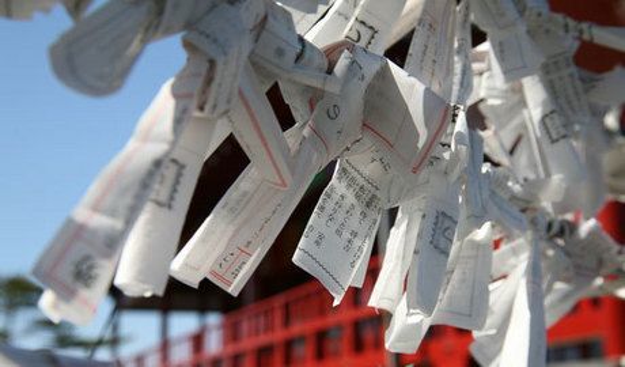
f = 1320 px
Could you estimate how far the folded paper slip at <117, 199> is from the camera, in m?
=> Estimated at 0.404 m.
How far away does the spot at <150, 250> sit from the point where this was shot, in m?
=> About 0.419 m.
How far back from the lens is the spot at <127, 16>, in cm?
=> Maybe 41.2 cm.
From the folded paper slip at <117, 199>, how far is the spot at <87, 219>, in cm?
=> Somewhere around 1.1 cm.
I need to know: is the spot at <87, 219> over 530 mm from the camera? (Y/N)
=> N
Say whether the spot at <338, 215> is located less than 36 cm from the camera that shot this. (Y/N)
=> N
